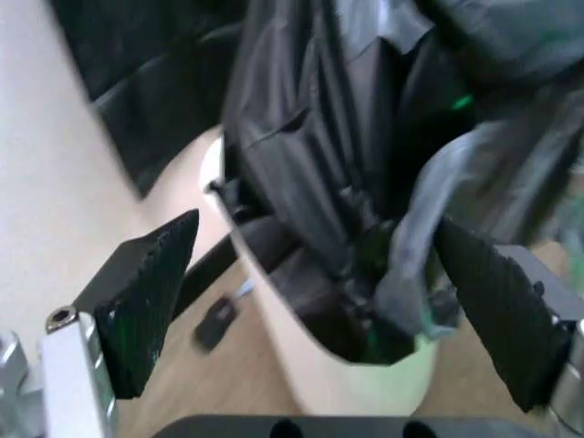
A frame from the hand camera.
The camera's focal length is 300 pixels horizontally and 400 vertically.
the bin at (357, 388) depth (from camera) = 30.5 cm
more distant of pixel (205, 347) / pixel (104, 140) = Pixel (205, 347)
pixel (15, 209) observed depth = 37.9 cm
